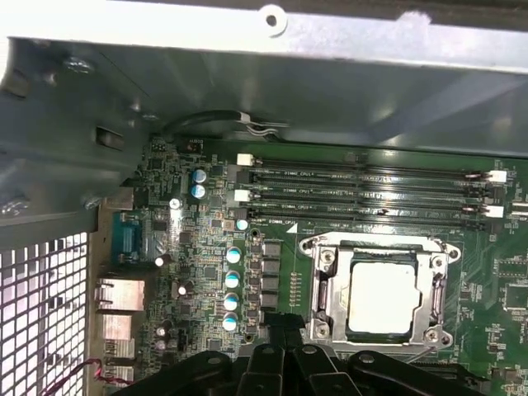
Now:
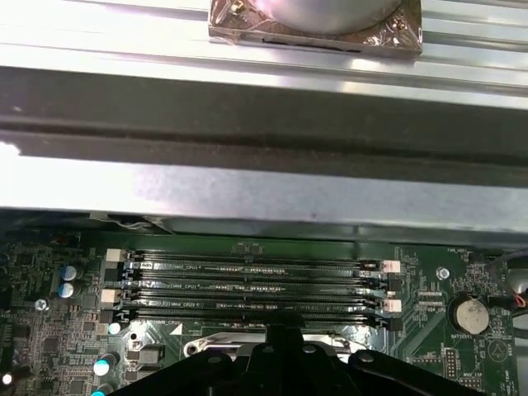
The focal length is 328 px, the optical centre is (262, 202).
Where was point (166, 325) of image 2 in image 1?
[283, 224]
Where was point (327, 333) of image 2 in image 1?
[425, 235]
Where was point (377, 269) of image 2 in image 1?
[481, 179]
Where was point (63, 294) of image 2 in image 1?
[196, 195]
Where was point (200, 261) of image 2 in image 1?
[313, 168]
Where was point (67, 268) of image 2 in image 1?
[197, 171]
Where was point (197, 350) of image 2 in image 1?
[310, 247]
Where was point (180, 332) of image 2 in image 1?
[295, 231]
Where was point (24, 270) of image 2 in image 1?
[156, 173]
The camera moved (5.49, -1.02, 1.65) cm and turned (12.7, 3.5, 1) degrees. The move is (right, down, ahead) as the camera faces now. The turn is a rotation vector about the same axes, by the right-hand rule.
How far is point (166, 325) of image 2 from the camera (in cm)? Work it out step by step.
In image 1: (283, 224)
Lens distortion: small
Corrected for the turn = (283, 224) rotated by (-12.7, -3.5, -1) degrees = (264, 299)
Shift in x = 264 − 166 = 98 px
Pixels from centre = 264 − 262 = 2 px
Depth = (focal length × move right − pixels from centre × move ahead) / shift = (328 × 5.49 − 2 × 1.65) / 98 = (1800.72 − 3.3) / 98 = 1797.42 / 98 = 18.3 cm
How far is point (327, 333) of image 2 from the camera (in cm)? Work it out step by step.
In image 1: (425, 235)
Lens distortion: small
Corrected for the turn = (425, 235) rotated by (-12.7, -3.5, -1) degrees = (409, 307)
Shift in x = 409 − 327 = 82 px
Pixels from centre = 409 − 262 = 147 px
Depth = (focal length × move right − pixels from centre × move ahead) / shift = (328 × 5.49 − 147 × 1.65) / 82 = (1800.72 − 242.55) / 82 = 1558.17 / 82 = 19.0 cm
